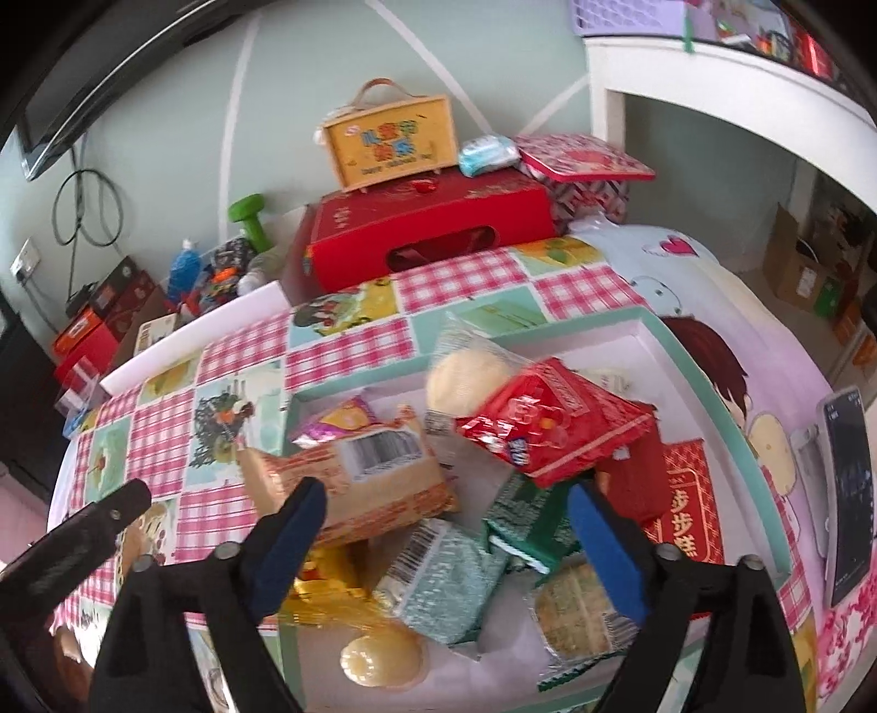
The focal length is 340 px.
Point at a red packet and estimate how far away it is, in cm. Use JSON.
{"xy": [549, 422], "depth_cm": 13.6}
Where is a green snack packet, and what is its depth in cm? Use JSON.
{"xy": [439, 583], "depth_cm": 14.1}
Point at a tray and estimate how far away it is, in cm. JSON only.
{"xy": [631, 340], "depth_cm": 23.7}
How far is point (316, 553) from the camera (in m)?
0.133
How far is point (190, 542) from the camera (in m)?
0.196
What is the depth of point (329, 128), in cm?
36.7
